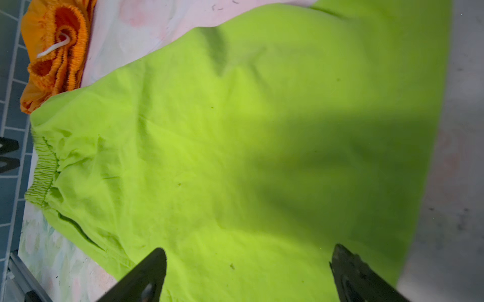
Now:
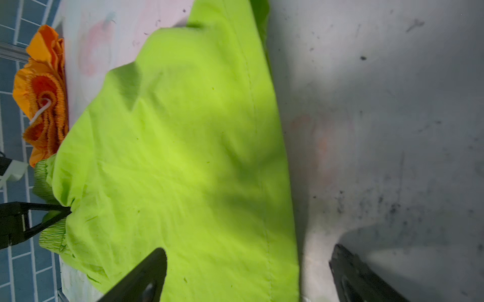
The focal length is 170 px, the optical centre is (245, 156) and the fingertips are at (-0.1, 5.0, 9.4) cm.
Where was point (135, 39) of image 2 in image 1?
[217, 4]
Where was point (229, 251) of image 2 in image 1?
[310, 247]
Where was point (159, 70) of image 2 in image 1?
[263, 45]
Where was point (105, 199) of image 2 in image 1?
[133, 160]
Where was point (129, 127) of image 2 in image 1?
[204, 92]
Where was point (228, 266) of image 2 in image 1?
[304, 261]
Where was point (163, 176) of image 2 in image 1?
[229, 154]
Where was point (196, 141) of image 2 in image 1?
[302, 127]
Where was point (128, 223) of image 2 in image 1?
[161, 194]
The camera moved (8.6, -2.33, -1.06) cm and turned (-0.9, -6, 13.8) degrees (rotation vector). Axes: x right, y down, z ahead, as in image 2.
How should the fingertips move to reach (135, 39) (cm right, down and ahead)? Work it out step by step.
Same point in image 1: (217, 4)
Lens distortion: small
Without the rotation = (217, 4) rotated by (0.9, 6, -13.8) degrees = (199, 12)
Parallax in x = 199 - 135 = 64 px
Pixels from centre = 199 - 245 = -46 px
Depth = (focal length * move right - pixels from centre * move ahead) / parallax = (170 * 8.6 - (-46) * (-1.06)) / 64 = (1462 - 48.76) / 64 = 1413.24 / 64 = 22.1 cm
Right of the camera ~ -14.4 cm
Down from the camera ~ -14.3 cm
From the fingertips = (right, down, depth) - fingertips = (-14.4, -14.3, 22.1) - (-0.1, 5.0, 9.4) = (-14.3, -19.3, 12.7) cm
Would the fingertips close on that exact spot? no
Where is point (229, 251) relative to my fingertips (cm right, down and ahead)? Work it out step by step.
Same point in image 1: (310, 247)
Lens distortion: small
Without the rotation = (310, 247) rotated by (0.9, 6, -13.8) degrees = (352, 227)
Parallax in x = 352 - 229 = 123 px
Pixels from centre = 352 - 245 = 107 px
Depth = (focal length * move right - pixels from centre * move ahead) / parallax = (170 * 8.6 - 107 * (-1.06)) / 123 = (1462 - (-113.42)) / 123 = 1575.42 / 123 = 12.8 cm
Right of the camera ~ -1.2 cm
Down from the camera ~ 6.7 cm
From the fingertips = (right, down, depth) - fingertips = (-1.2, 6.7, 12.8) - (-0.1, 5.0, 9.4) = (-1.1, 1.7, 3.4) cm
Would the fingertips close on that exact spot? no
